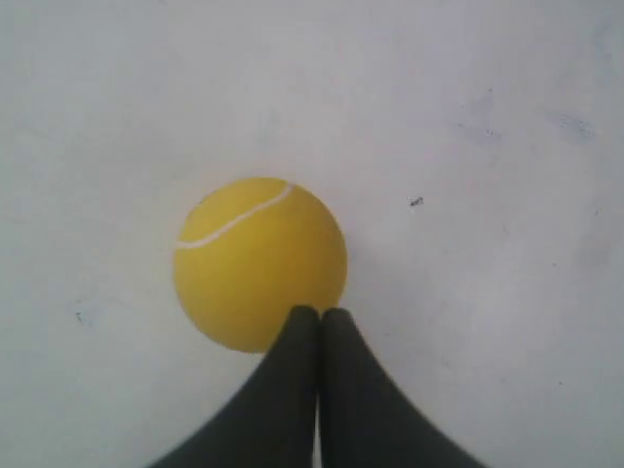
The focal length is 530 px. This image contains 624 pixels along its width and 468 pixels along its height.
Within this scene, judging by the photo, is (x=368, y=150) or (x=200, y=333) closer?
(x=200, y=333)

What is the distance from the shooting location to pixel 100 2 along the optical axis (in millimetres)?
185

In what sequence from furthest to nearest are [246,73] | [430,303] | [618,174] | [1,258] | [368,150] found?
[618,174], [430,303], [368,150], [246,73], [1,258]

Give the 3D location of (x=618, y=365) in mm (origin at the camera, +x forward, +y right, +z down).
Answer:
(316, 181, 78)

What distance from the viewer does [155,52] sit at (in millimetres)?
194

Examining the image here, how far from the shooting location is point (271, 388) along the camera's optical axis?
8.4 cm

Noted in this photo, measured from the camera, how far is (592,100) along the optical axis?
28.6 cm

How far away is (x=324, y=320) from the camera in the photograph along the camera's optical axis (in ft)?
0.36

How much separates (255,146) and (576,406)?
0.779 feet

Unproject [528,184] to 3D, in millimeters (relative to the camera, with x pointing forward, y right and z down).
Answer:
(274, 113, -26)

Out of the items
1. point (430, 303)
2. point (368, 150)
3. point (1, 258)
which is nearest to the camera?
point (1, 258)

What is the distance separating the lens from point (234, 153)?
210 millimetres

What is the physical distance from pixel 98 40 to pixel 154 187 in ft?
0.18

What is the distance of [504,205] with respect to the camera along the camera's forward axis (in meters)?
0.27

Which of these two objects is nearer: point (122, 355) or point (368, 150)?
point (122, 355)

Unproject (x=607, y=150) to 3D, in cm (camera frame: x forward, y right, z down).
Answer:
(29.4, 16.6, -4.7)

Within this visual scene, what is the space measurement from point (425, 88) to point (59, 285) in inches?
6.87

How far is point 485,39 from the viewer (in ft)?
0.83

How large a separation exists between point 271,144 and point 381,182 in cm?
5.5

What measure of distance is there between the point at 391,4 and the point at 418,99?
0.143 feet

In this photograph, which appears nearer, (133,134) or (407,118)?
(133,134)

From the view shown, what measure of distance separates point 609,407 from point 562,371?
4.8 cm

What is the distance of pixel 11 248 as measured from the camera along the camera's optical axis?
0.599ft
